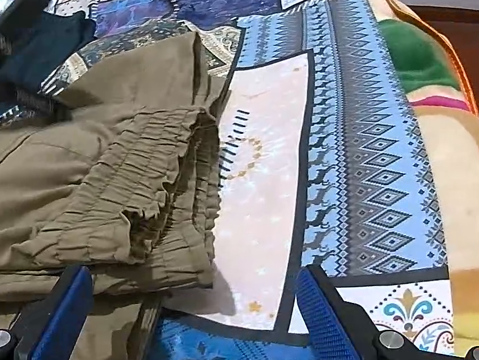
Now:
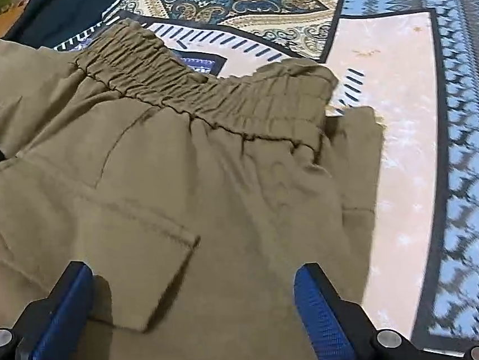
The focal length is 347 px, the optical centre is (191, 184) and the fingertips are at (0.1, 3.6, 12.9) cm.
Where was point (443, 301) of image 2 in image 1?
[308, 255]
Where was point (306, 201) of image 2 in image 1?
[199, 207]
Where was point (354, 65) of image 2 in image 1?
[242, 107]
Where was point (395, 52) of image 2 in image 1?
[277, 90]
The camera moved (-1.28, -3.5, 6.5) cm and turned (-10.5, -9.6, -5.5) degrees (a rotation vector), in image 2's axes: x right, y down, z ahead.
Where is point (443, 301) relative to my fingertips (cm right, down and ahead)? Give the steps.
In image 1: (308, 255)
Lens distortion: too large to triangulate
Estimated depth ≈ 11.1 cm
Right of the camera ≈ 10.6 cm
Down from the camera ≈ 4.9 cm
From the fingertips = (right, down, depth) - fingertips = (10.6, 4.9, 11.1) - (0.1, 3.6, 12.9) = (10.5, 1.3, -1.8) cm
Between the fingers? no
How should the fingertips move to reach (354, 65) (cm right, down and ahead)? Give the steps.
In image 1: (242, 107)
Lens distortion: too large to triangulate
Estimated depth ≈ 23.6 cm
Right of the camera ≈ 12.6 cm
Down from the camera ≈ -9.2 cm
From the fingertips = (right, down, depth) - fingertips = (12.6, -9.2, 23.6) - (0.1, 3.6, 12.9) = (12.5, -12.8, 10.7) cm
Between the fingers? no
